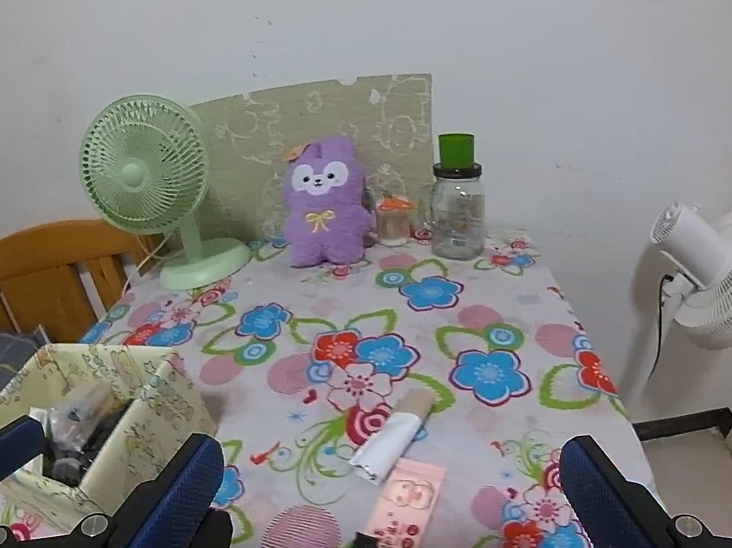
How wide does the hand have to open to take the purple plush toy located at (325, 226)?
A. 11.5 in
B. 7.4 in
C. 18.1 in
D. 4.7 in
D
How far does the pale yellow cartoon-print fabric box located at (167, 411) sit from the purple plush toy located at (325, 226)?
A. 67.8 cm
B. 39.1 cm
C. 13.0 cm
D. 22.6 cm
B
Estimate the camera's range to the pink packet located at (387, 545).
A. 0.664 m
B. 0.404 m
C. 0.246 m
C
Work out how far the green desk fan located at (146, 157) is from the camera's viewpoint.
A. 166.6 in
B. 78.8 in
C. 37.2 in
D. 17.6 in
D
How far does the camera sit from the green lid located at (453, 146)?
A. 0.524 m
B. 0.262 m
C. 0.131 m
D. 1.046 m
A
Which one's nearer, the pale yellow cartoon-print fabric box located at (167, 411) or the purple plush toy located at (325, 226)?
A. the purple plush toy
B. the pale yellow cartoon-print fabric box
B
